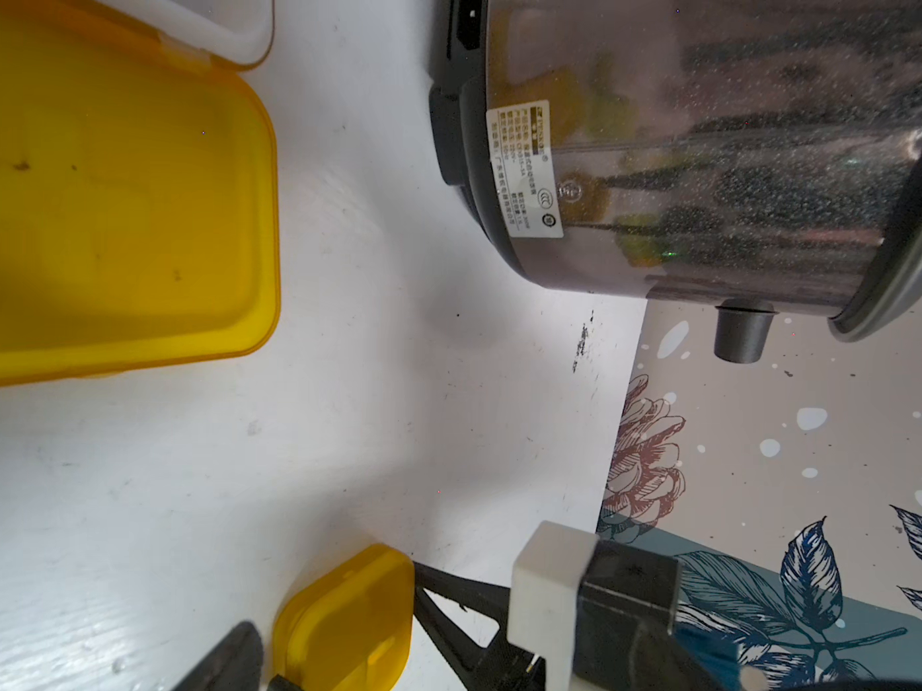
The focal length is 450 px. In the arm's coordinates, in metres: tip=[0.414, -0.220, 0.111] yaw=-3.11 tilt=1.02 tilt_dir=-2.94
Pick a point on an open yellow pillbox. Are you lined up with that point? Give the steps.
Open yellow pillbox: pixel (16, 192)
Where the gripper would land if lowered vertically: (196, 504)
Error right in the image: about -0.025 m
Error up in the image: about 0.086 m
Image right, in the arm's axes = (cos(yaw), sin(yaw)) = (cos(-3.11), sin(-3.11)) = (-1.000, -0.032)
Image up, in the arm's axes = (-sin(yaw), cos(yaw)) = (0.032, -1.000)
Move = error right * image right + error up * image up = -0.025 * (-1.000, -0.032) + 0.086 * (0.032, -1.000) = (0.028, -0.085) m
New position = tip + move = (0.414, -0.220) + (0.028, -0.085) = (0.442, -0.305) m
Length of the move = sqrt(0.028^2 + (-0.085)^2) = 0.089 m
Lined up (within 0.02 m)? 0.089 >= 0.02, so no
